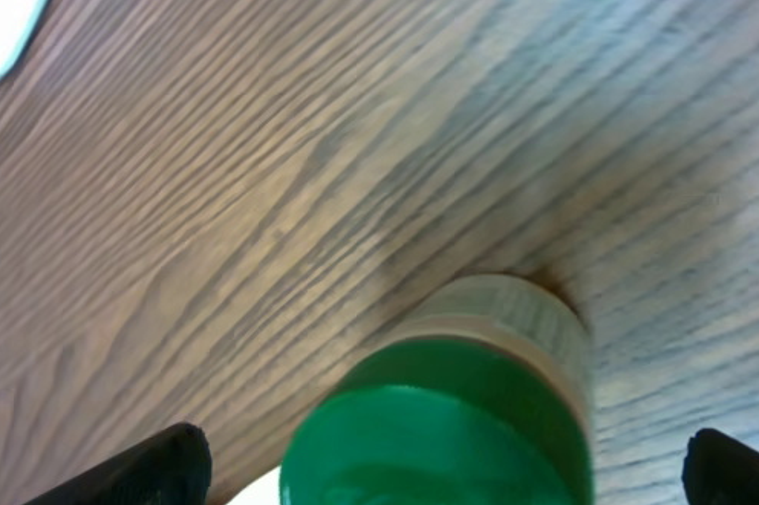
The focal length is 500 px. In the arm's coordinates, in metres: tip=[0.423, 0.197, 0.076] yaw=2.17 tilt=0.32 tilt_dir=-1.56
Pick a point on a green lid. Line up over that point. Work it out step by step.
Green lid: at (439, 458)
Where the gripper would land: (448, 452)
Gap right in the image ≈ 0.000 m
Gap up in the image ≈ 0.004 m
Image right, in the arm's axes = (cos(yaw), sin(yaw)) = (cos(2.17), sin(2.17)) = (-0.564, 0.826)
Image up, in the arm's axes = (-sin(yaw), cos(yaw)) = (-0.826, -0.564)
Move = gap right * image right + gap up * image up = 0.000 * (-0.564, 0.826) + 0.004 * (-0.826, -0.564) = (-0.003, -0.002) m
Target = tip + move = (0.423, 0.197) + (-0.003, -0.002) = (0.420, 0.195) m
Distance to move = sqrt((-0.003)^2 + (-0.002)^2) = 0.004 m
Lined up to begin with (within 0.02 m)? 0.004 < 0.02, so yes
